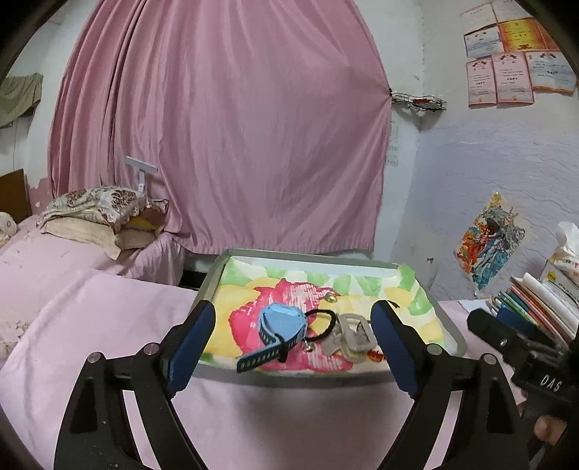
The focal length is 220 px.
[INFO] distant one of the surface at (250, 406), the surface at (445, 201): surface at (445, 201)
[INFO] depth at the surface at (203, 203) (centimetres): 117.5
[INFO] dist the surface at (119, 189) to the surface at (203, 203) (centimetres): 49.4
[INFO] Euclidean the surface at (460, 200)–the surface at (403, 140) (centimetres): 53.6
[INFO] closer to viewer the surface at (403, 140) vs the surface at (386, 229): surface at (403, 140)
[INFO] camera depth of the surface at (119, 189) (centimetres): 82.2
